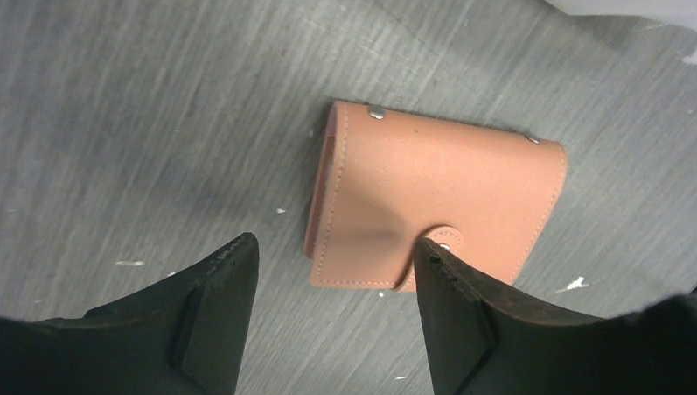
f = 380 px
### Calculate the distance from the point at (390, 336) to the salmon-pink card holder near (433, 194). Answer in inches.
3.9 in

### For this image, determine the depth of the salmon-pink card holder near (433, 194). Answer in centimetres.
15.4 cm

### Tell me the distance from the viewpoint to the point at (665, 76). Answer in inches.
7.1 in

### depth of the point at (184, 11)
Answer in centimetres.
12.3 cm

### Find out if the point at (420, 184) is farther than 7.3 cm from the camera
Yep

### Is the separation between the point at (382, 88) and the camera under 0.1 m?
Nope

